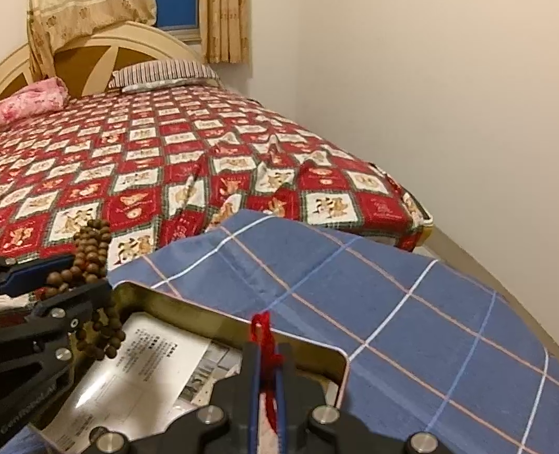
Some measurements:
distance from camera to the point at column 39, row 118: 129 cm
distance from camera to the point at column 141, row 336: 25 cm
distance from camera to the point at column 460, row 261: 132 cm
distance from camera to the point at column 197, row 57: 194 cm
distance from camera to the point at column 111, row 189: 48 cm
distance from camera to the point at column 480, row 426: 19 cm
